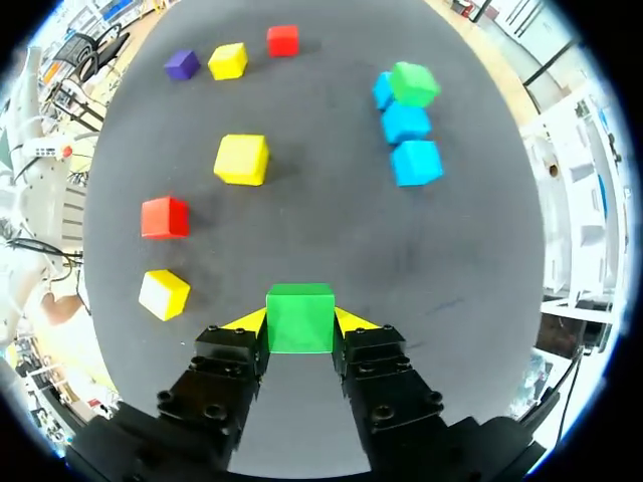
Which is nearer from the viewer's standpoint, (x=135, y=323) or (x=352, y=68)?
(x=135, y=323)

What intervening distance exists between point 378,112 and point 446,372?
11.36 inches

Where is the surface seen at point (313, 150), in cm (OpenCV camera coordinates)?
(0.5, -7.2, 17.2)

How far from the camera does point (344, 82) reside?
0.179 metres

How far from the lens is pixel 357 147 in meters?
0.173

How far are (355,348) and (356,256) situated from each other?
10.4 cm

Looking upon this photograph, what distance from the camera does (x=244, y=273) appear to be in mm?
164

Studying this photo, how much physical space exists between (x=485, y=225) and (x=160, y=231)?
1.019 feet

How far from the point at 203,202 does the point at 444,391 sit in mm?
333

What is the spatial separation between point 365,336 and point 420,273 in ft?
0.396

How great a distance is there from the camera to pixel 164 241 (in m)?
0.164

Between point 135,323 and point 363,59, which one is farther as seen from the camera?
point 363,59

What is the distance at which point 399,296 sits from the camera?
0.545ft

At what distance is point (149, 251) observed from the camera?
163 millimetres

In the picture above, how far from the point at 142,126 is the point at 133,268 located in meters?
0.168

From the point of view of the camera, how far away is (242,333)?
7.6cm

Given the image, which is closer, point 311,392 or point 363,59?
point 311,392

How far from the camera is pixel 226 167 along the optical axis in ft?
0.455

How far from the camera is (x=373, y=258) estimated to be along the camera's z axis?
6.60 inches

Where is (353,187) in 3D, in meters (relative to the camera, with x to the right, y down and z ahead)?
(0.037, -0.039, 0.171)

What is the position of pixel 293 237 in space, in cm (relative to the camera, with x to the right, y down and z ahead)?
(-1.1, 0.3, 16.7)
